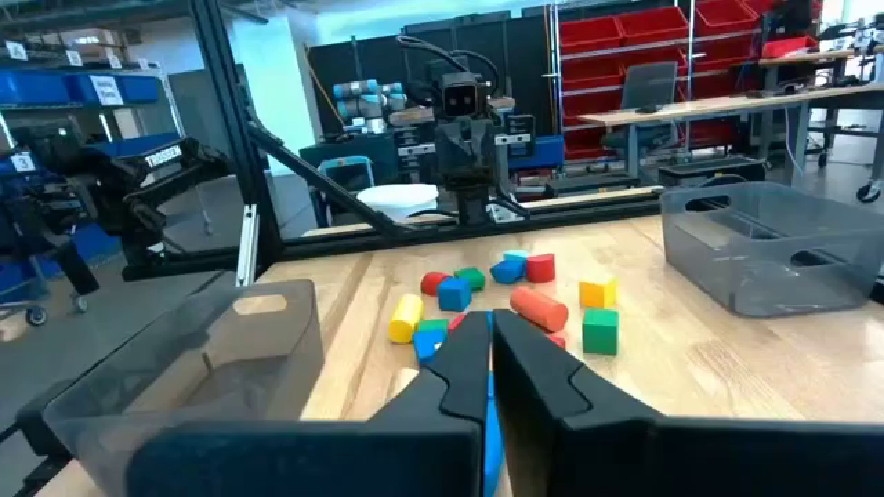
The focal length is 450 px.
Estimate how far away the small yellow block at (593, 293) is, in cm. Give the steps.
Actual span: about 3.8 cm
Opposite edges: (580, 293), (616, 293)
Span in pixels = 616 - 580 = 36 px
Distance from the camera = focal length * actual span / span in pixels = 450 * 3.8 / 36 = 47.5 cm
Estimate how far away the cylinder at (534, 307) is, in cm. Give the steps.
Actual span: about 6.3 cm
Opposite edges: (511, 296), (564, 322)
Span in pixels = sqrt((564 - 511)^2 + (322 - 296)^2) = 59 px
Distance from the camera = focal length * actual span / span in pixels = 450 * 6.3 / 59 = 48.1 cm
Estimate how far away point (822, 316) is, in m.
0.41
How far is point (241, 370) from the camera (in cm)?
45.8
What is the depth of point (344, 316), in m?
0.55
